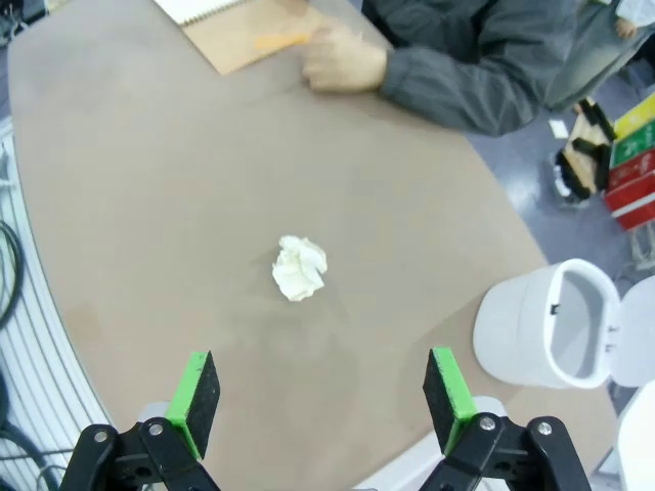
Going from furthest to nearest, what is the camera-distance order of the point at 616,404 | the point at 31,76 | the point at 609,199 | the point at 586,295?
the point at 609,199 > the point at 616,404 > the point at 31,76 > the point at 586,295

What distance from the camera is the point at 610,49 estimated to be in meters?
1.188

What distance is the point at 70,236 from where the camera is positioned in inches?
14.94

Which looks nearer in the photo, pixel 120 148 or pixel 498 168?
pixel 120 148

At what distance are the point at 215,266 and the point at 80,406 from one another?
1.126 feet

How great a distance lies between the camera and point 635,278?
1.688m

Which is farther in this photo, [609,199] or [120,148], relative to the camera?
[609,199]

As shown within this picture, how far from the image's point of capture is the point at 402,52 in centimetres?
44.6

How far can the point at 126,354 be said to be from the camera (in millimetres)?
363

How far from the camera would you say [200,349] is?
0.380 meters

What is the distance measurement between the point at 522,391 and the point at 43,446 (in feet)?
2.427

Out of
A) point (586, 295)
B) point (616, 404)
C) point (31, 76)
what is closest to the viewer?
point (586, 295)

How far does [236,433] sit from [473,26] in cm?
66.8

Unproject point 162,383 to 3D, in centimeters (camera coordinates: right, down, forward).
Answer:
(-18.1, 13.9, 36.3)

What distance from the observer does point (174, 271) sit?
39.5cm

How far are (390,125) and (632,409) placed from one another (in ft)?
2.151

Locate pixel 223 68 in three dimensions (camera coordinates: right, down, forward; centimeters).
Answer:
(-14.9, -26.8, 47.0)

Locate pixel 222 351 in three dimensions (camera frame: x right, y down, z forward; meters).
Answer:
(-0.114, 0.104, 0.384)

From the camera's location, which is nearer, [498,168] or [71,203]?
[71,203]

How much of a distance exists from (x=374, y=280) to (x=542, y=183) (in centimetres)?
167.8

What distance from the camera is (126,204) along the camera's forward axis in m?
0.402

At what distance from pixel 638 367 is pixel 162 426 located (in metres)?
0.399

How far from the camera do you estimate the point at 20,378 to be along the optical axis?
438mm
